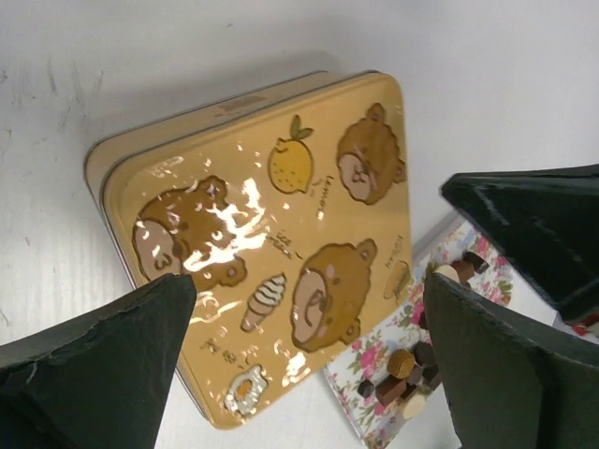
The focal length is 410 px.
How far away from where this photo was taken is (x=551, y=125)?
19.88 inches

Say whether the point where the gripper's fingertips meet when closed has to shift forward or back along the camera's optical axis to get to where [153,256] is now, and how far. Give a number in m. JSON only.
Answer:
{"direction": "forward", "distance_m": 0.041}

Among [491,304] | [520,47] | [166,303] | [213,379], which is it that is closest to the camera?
[491,304]

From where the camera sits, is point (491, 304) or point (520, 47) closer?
point (491, 304)

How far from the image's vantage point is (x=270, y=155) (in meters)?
0.21

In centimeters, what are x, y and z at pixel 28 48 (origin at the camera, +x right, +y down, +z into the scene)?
(-12.4, -8.1, 18.8)

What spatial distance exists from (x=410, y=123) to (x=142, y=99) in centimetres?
22.3

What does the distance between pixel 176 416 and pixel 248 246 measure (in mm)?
168

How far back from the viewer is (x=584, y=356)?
7.1 cm

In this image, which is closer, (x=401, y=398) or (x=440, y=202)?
(x=440, y=202)

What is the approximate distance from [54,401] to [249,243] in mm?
150

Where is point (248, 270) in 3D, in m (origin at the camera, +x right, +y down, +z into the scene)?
(-0.028, 0.026, 0.225)

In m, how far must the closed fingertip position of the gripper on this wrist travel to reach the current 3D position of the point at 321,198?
0.10

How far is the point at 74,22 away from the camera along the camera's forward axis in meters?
0.19

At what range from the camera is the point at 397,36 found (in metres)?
0.31

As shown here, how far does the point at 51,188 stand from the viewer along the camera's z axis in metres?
0.21

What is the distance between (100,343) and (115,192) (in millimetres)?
102

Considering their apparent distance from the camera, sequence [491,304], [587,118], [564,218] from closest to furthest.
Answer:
[491,304] < [564,218] < [587,118]

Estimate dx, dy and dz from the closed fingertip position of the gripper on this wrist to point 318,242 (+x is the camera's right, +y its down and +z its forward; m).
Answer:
(0.010, -0.009, 0.099)

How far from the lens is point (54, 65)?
19.5cm

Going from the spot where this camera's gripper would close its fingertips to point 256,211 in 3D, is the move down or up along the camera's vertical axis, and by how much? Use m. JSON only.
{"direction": "up", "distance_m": 0.027}

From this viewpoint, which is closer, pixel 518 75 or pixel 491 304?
pixel 491 304

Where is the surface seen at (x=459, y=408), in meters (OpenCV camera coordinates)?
(0.045, 0.051, 0.111)

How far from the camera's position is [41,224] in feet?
0.70

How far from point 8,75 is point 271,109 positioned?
4.75 inches

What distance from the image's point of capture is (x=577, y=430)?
61 mm

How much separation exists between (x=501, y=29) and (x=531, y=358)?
404 millimetres
